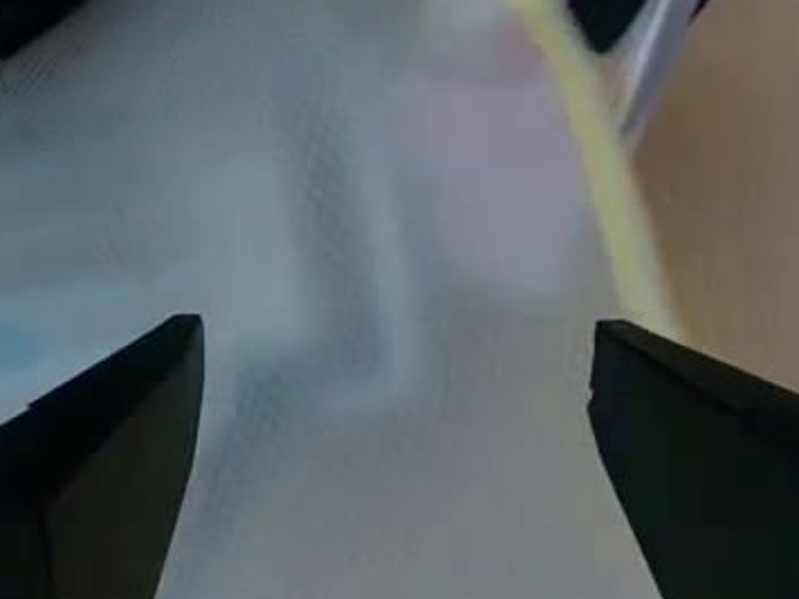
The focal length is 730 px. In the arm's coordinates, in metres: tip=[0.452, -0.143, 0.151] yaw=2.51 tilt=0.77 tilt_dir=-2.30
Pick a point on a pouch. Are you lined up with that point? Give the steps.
Pouch: pixel (308, 189)
Going straight down, the gripper lands at: (309, 446)
Gap right in the picture ~ -0.001 m
Gap up in the picture ~ 0.082 m
Picture right, in the arm's axes = (cos(yaw), sin(yaw)) = (cos(2.51), sin(2.51)) = (-0.807, 0.590)
Picture up, in the arm's axes = (-sin(yaw), cos(yaw)) = (-0.590, -0.807)
Move = gap right * picture right + gap up * picture up = -0.001 * (-0.807, 0.590) + 0.082 * (-0.590, -0.807) = (-0.048, -0.067) m
New position = tip + move = (0.452, -0.143) + (-0.048, -0.067) = (0.404, -0.210) m
Distance to move = sqrt((-0.048)**2 + (-0.067)**2) = 0.082 m
Lined up (within 0.02 m)? 0.082 >= 0.02, so no
